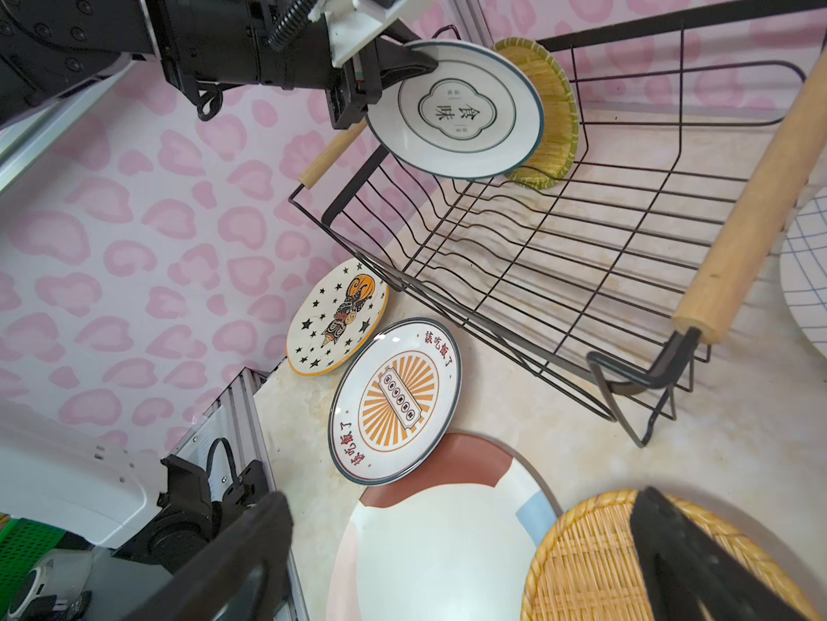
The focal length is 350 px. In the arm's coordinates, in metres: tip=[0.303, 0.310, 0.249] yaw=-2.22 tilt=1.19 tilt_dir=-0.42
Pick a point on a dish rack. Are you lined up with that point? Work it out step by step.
Dish rack: pixel (760, 177)
Where the gripper would land, going straight down: (610, 564)
Offset right in the picture ~ 0.123 m
Offset up in the picture ~ 0.111 m
Picture right, in the arm's axes = (cos(yaw), sin(yaw)) = (cos(-2.22), sin(-2.22)) = (-0.605, -0.797)
Picture up, in the arm's axes = (-sin(yaw), cos(yaw)) = (0.797, -0.605)
Move = offset right * picture right + offset up * picture up = 0.123 * (-0.605, -0.797) + 0.111 * (0.797, -0.605) = (0.014, -0.165) m
Target = tip + move = (0.303, 0.310) + (0.014, -0.165) = (0.317, 0.145) m
Length of the move = sqrt(0.014**2 + (-0.165)**2) = 0.166 m
Lined up (within 0.02 m)? 0.166 >= 0.02, so no
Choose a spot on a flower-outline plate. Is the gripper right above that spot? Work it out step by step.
Flower-outline plate: pixel (456, 110)
Where the gripper would land, going straight down: (610, 564)
Offset right in the picture ~ -0.028 m
Offset up in the picture ~ 0.365 m
Picture right, in the arm's axes = (cos(yaw), sin(yaw)) = (cos(-2.22), sin(-2.22)) = (-0.605, -0.797)
Picture up, in the arm's axes = (-sin(yaw), cos(yaw)) = (0.797, -0.605)
Move = offset right * picture right + offset up * picture up = -0.028 * (-0.605, -0.797) + 0.365 * (0.797, -0.605) = (0.308, -0.199) m
Target = tip + move = (0.303, 0.310) + (0.308, -0.199) = (0.611, 0.111) m
Length of the move = sqrt(0.308**2 + (-0.199)**2) = 0.367 m
Lined up (within 0.02 m)? 0.367 >= 0.02, so no
